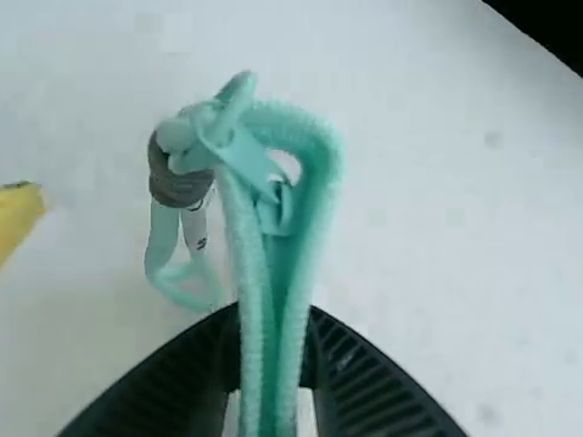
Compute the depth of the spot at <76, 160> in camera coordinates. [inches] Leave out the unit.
13.9
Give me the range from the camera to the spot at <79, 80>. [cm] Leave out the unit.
37.4
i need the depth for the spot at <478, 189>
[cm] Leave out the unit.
38.0
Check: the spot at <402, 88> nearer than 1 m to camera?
Yes
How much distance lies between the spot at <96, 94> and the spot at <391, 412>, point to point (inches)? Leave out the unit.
13.2
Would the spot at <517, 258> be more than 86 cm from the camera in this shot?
No
